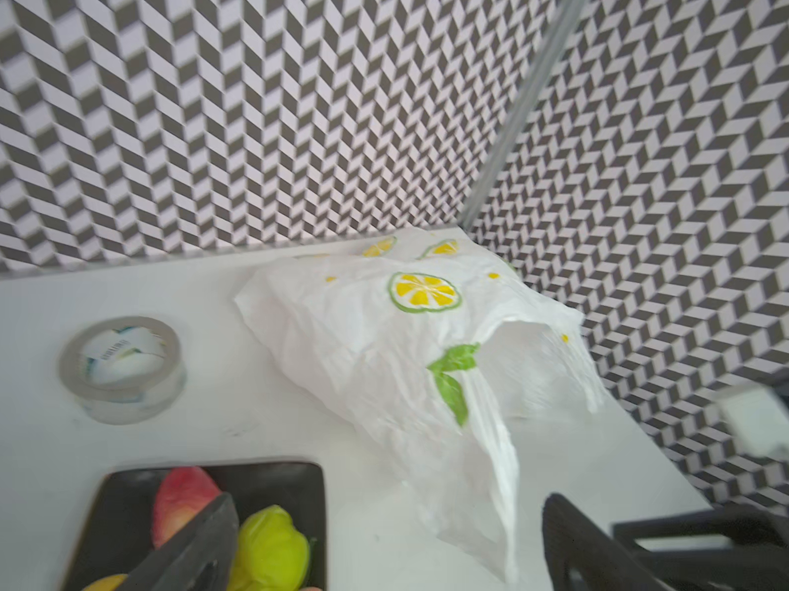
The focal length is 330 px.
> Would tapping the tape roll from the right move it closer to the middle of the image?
no
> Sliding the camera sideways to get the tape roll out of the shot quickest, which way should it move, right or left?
right
